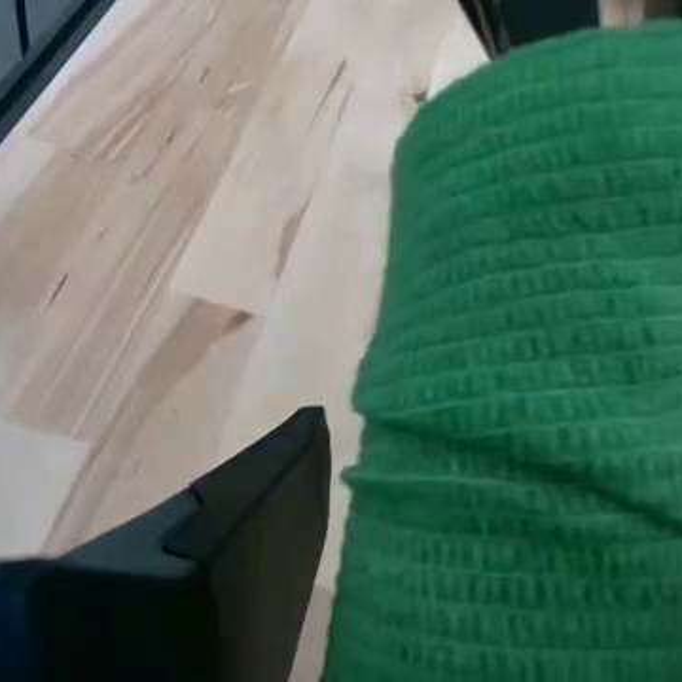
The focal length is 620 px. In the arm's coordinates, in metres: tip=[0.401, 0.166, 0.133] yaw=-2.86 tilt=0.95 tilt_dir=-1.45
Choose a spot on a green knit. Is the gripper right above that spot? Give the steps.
Green knit: at (590, 323)
Where the gripper would land: (475, 441)
Gap right in the picture ≈ -0.003 m
Gap up in the picture ≈ -0.007 m, ignoring height (the point only appears above the landing spot because of the viewpoint)
Picture right, in the arm's axes = (cos(yaw), sin(yaw)) = (cos(-2.86), sin(-2.86)) = (-0.961, -0.278)
Picture up, in the arm's axes = (-sin(yaw), cos(yaw)) = (0.278, -0.961)
Move = gap right * picture right + gap up * picture up = -0.003 * (-0.961, -0.278) + (-0.007) * (0.278, -0.961) = (0.001, 0.008) m
Target = tip + move = (0.401, 0.166) + (0.001, 0.008) = (0.402, 0.174) m
Length of the move = sqrt(0.001^2 + 0.008^2) = 0.008 m
Lined up (within 0.02 m)? 0.008 < 0.02, so yes
